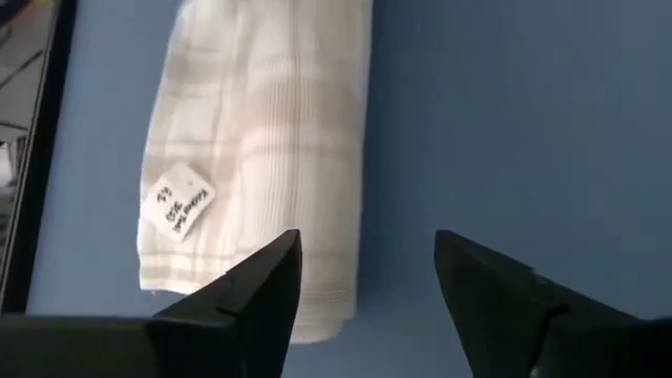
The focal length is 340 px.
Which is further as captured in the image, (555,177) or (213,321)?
(555,177)

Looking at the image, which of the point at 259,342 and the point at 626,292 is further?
the point at 626,292

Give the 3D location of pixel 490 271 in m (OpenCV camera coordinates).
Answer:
(0.034, 0.017, 0.076)

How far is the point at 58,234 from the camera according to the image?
322mm

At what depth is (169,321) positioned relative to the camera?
38 millimetres

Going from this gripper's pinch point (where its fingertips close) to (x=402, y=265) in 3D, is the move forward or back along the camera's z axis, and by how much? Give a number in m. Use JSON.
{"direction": "forward", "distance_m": 0.059}

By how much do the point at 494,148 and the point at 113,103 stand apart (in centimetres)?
35.5

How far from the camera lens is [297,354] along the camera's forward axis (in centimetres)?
18.0

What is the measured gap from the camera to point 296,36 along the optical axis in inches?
6.80

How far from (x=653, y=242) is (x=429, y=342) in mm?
96

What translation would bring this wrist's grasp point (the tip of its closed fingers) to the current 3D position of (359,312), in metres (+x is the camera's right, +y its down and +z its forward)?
(0.000, 0.041, 0.062)

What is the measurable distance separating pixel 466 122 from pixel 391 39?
0.07m

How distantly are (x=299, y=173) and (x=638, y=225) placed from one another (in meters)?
0.14

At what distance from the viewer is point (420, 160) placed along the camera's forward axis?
179 mm

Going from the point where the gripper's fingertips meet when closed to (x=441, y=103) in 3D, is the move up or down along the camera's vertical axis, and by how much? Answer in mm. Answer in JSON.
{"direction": "up", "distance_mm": 67}

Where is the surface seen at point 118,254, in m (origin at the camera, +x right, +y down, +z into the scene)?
(-0.178, 0.050, 0.272)

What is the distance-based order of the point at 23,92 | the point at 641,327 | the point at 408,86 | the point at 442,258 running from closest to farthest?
the point at 641,327 → the point at 442,258 → the point at 408,86 → the point at 23,92

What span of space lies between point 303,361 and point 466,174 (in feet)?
0.42

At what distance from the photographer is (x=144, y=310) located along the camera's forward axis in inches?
9.38

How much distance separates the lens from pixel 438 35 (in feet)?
0.64

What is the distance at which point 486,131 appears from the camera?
167 millimetres

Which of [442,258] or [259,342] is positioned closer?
[259,342]

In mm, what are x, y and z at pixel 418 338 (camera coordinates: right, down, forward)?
(37, 67, 157)

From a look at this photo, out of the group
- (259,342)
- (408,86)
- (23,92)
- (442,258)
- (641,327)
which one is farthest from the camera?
(23,92)

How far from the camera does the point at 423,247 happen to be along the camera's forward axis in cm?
16.7

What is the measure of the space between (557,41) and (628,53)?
2.9 cm

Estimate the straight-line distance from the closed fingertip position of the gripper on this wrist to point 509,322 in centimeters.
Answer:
4.8
